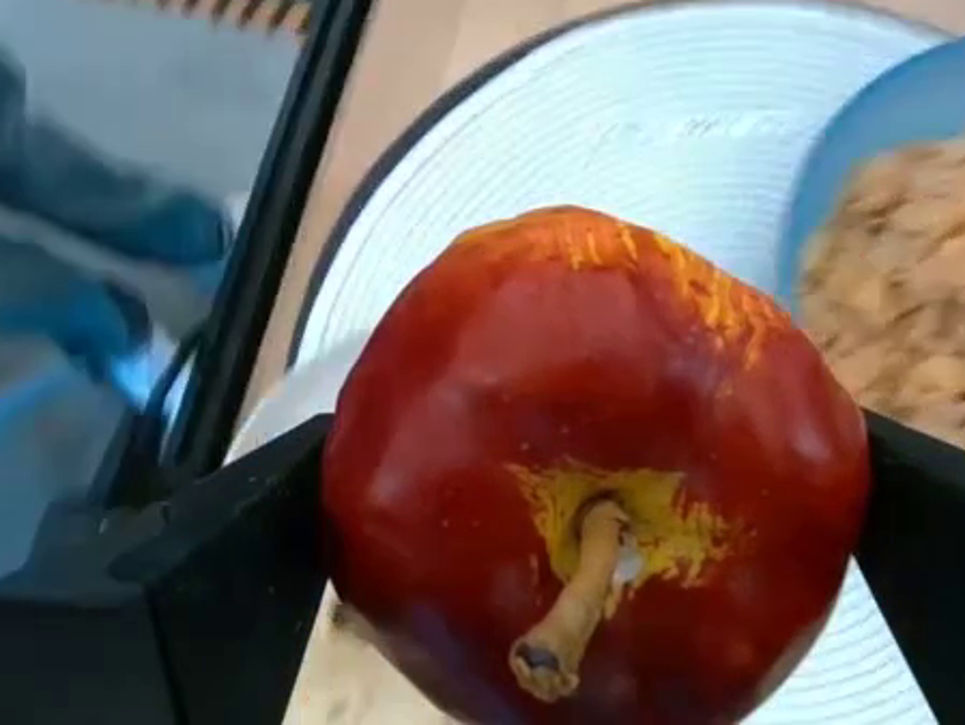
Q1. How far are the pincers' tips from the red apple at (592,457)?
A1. 3.4 cm

